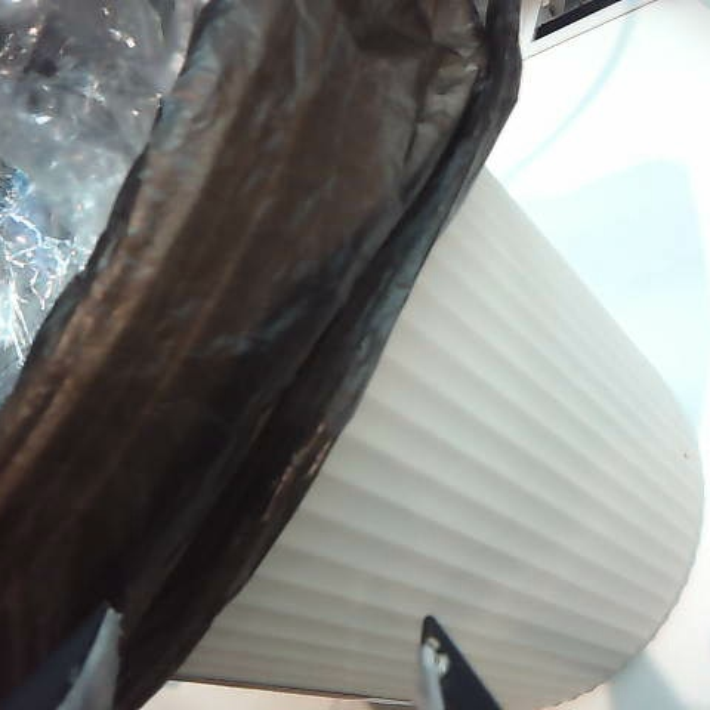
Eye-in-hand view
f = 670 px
Question: Up or down, and how much, to bring the fingers in line with the black garbage bag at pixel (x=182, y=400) in the wrist camera picture? Answer in meters. A rough figure will do. Leave out the unit. Count down as positive.
Answer: -0.02

Question: In which lateral direction, left or right, does the black garbage bag sit relative to the gripper?
Answer: left

